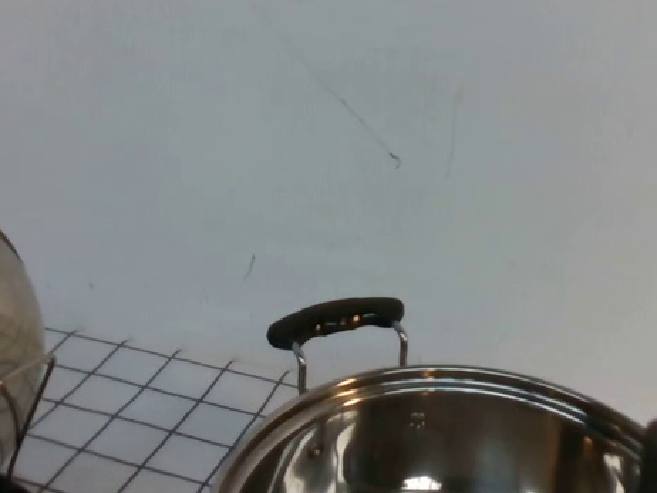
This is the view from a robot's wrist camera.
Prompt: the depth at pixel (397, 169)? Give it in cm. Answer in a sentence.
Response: The range from the camera to pixel (397, 169) is 60.4cm.

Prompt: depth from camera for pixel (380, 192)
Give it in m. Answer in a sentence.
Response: Pixel (380, 192) has a depth from the camera of 0.619m.

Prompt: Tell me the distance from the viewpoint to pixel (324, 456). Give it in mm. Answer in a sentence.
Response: The distance from the camera to pixel (324, 456) is 466mm.

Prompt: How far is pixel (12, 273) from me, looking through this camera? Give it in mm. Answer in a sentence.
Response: From the lens, pixel (12, 273) is about 480mm away.

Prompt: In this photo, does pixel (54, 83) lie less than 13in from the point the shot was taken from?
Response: no

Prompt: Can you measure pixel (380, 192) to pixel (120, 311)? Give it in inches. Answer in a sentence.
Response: Measured in 3D, the distance from pixel (380, 192) to pixel (120, 311) is 11.2in.

